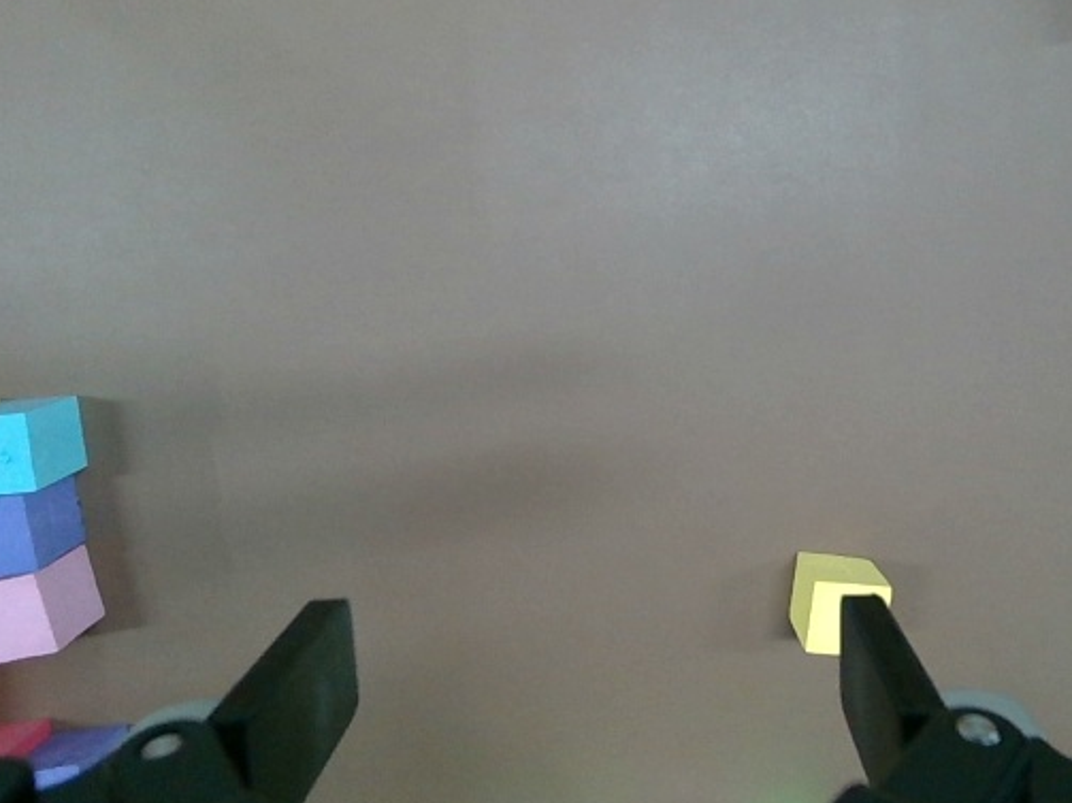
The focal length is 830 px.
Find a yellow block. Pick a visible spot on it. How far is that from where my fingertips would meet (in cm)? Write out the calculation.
Where the fingertips would meet: pixel (598, 610), depth ≈ 16.4 cm
Yellow block: pixel (825, 578), depth ≈ 65.5 cm
Forward = object depth - fingertip depth = 65.5 - 16.4 = 49.1 cm
Right of the fingertips ≈ 14.9 cm
Down from the fingertips ≈ 15.4 cm
Total distance = sqrt(forward^2 + right^2 + down^2) = sqrt(49.1^2 + 14.9^2 + 15.4^2) = 53.6 cm
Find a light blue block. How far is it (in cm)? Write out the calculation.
Pixel: (24, 444)
Edge pixels: (19, 402), (28, 491)
Span in pixels = sqrt((28 - 19)^2 + (491 - 402)^2) = 89 px
True span ≈ 6.5 cm
Depth = focal length * true span / span in pixels = 830 * 6.5 / 89 = 60.6 cm
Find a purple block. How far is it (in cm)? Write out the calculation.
Pixel: (20, 535)
Edge pixels: (13, 494), (29, 571)
Span in pixels = sqrt((29 - 13)^2 + (571 - 494)^2) = 79 px
True span ≈ 5.9 cm
Depth = focal length * true span / span in pixels = 830 * 5.9 / 79 = 62.0 cm
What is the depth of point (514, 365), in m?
0.663
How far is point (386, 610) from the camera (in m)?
0.680
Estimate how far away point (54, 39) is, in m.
0.618
